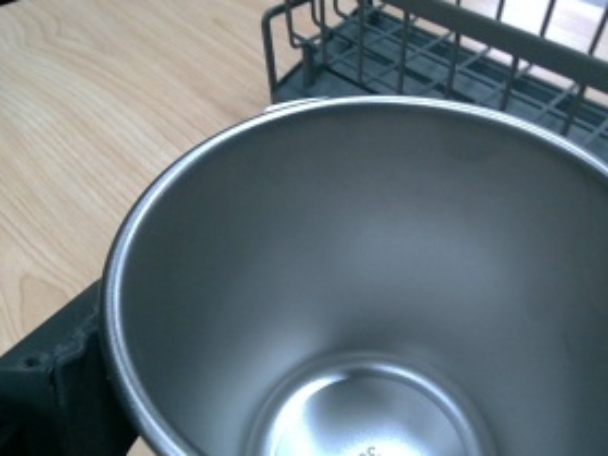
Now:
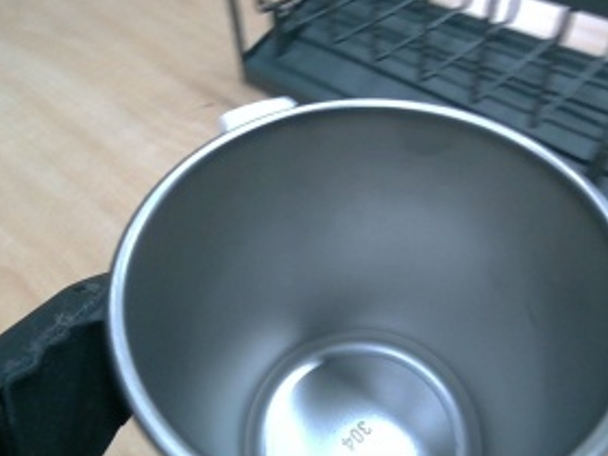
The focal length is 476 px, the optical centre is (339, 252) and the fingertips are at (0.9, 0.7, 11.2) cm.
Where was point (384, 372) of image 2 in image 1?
[399, 395]
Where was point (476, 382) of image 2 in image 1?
[496, 414]
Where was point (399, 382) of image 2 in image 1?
[415, 408]
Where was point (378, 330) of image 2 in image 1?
[396, 352]
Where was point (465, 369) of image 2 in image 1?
[486, 400]
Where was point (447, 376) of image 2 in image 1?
[466, 405]
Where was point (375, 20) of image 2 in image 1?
[403, 60]
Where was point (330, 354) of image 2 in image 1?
[345, 371]
